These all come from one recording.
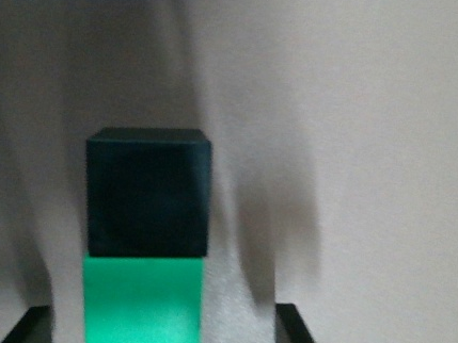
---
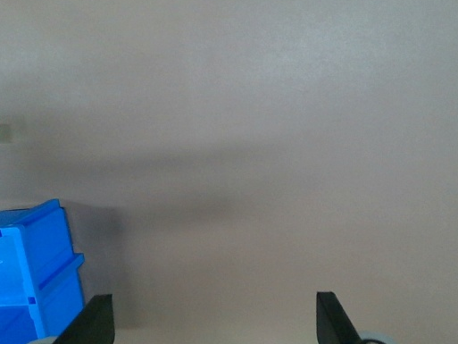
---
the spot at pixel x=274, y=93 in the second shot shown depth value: 58 cm
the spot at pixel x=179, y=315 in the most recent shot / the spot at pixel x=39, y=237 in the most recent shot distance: 31 cm
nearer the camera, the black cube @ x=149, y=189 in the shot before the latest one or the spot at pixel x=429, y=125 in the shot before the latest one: the black cube @ x=149, y=189 in the shot before the latest one
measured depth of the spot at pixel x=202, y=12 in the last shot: 57 cm
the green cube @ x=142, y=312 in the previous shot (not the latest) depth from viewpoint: 12 cm
